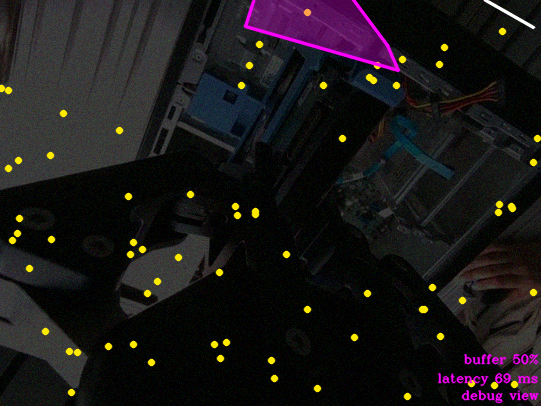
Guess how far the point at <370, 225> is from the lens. ~524 mm
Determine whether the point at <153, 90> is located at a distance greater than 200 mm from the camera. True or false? True
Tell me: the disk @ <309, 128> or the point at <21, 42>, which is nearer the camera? The disk @ <309, 128>
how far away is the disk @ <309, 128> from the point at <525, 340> ~773 mm
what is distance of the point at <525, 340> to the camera ~651 mm
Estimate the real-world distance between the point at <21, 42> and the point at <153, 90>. ~165 mm
